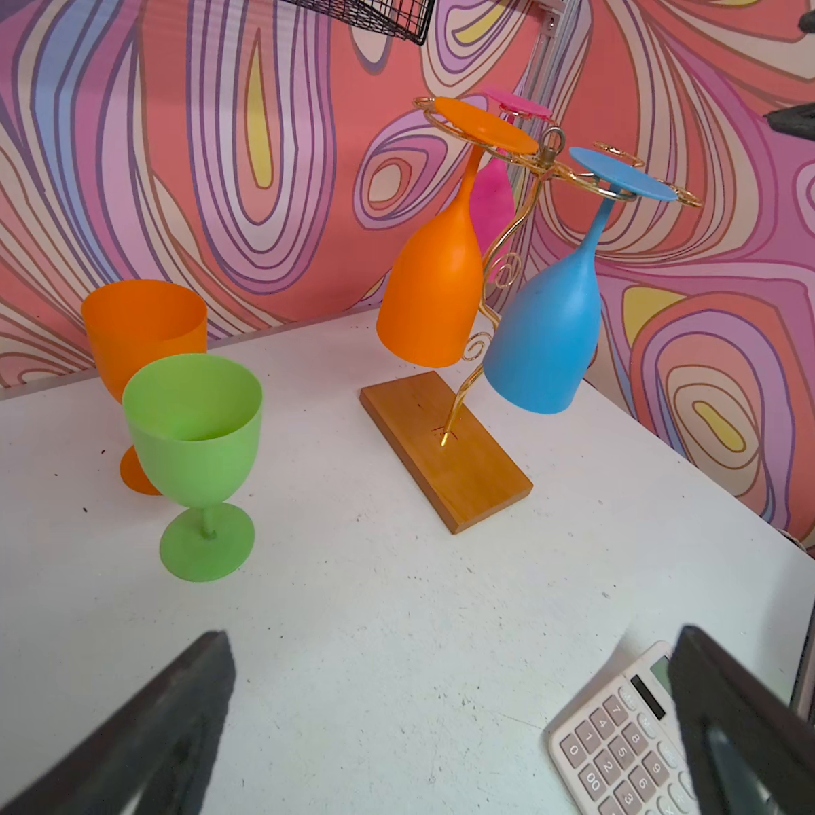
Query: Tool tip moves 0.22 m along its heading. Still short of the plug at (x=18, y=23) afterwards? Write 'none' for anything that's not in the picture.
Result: none
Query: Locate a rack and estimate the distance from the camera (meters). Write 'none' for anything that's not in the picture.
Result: (x=451, y=459), 0.536 m
